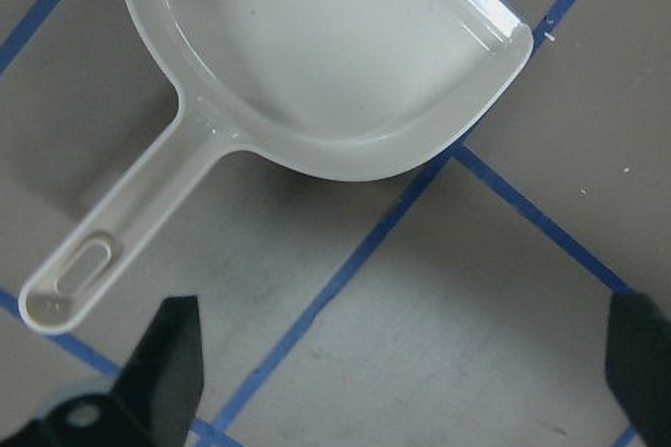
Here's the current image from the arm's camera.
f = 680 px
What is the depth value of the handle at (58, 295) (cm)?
31.9 centimeters
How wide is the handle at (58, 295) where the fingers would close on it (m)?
0.029 meters
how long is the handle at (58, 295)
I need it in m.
0.134 meters
